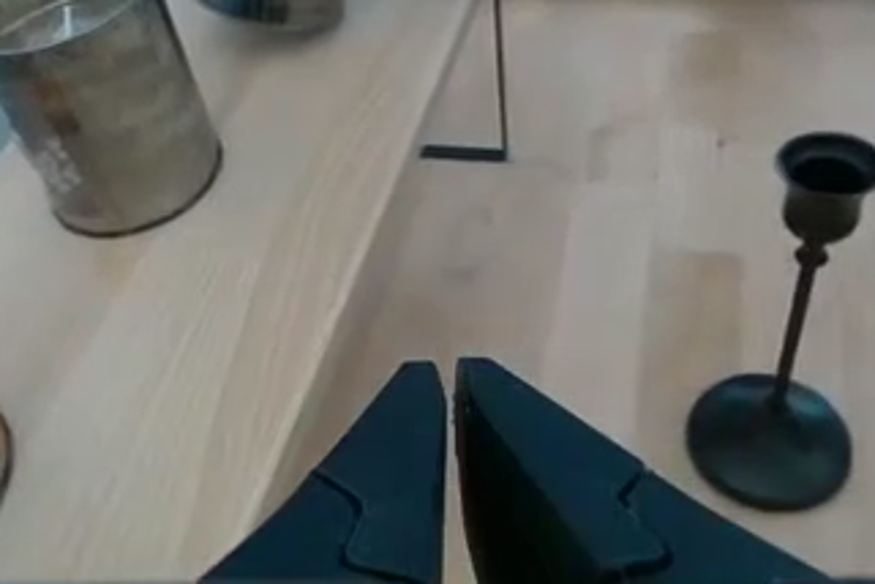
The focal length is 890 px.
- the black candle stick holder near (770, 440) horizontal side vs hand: Right
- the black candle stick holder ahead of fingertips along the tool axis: 23.7 centimeters
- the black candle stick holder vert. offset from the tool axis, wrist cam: 16.1 centimeters down
